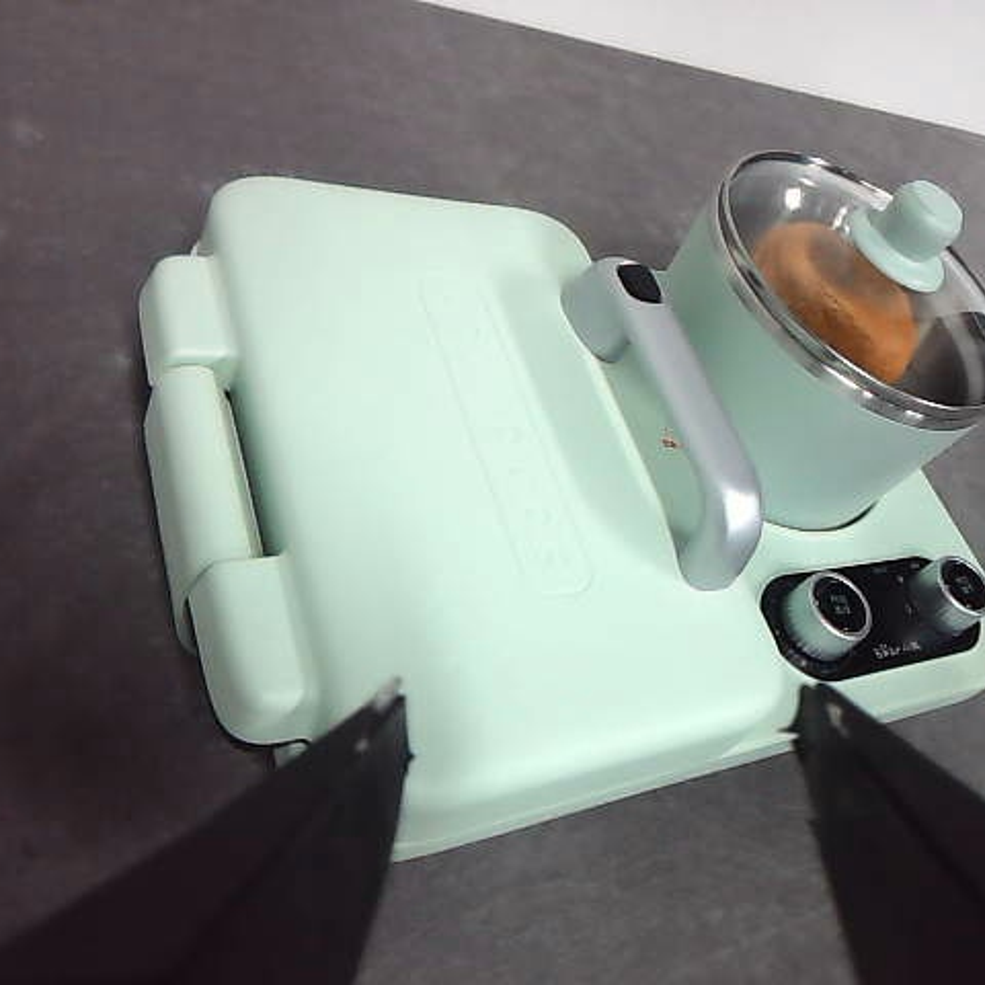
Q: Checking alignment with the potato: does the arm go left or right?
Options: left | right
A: right
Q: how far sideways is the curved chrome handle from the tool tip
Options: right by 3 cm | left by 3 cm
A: right by 3 cm
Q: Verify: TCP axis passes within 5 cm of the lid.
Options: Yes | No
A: No
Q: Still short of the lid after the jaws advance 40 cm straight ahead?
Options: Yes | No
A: No
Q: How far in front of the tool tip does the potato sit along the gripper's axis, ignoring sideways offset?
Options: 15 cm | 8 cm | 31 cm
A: 31 cm
